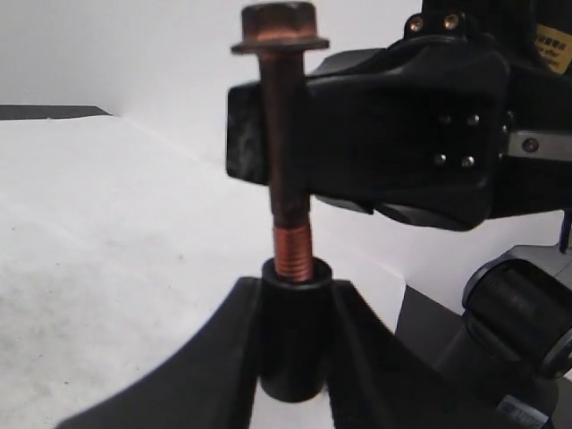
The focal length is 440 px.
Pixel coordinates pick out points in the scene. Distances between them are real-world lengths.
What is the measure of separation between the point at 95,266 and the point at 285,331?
14.08 inches

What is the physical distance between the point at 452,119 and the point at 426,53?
1.9cm

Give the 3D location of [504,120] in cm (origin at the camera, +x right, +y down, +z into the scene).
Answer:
(6.2, -2.1, 12.6)

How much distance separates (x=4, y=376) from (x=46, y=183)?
0.283m

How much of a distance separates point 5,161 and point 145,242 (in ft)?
0.654

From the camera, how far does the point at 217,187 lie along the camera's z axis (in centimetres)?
71.8

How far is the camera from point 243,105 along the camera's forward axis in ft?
0.314

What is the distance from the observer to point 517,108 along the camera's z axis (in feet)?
0.447

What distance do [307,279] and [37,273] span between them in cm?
34.7

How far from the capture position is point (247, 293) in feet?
0.345

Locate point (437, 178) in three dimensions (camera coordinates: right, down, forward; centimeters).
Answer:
(4.1, -0.5, 11.9)

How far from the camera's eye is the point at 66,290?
1.216ft

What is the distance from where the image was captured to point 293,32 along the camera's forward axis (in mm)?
84

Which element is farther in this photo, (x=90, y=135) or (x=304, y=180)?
(x=90, y=135)

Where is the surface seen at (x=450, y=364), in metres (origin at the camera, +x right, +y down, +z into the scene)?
(0.149, 0.154, 0.405)

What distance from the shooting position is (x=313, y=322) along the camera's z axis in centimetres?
10.4

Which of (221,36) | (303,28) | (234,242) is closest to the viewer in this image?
(303,28)

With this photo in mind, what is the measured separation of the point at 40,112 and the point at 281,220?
72.6 centimetres

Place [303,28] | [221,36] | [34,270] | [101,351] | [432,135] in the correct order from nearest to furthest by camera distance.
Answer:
1. [303,28]
2. [432,135]
3. [101,351]
4. [34,270]
5. [221,36]

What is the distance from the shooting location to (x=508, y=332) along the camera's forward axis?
0.361 meters

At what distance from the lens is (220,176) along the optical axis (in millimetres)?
766

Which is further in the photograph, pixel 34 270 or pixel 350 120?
pixel 34 270

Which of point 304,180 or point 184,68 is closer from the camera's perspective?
point 304,180
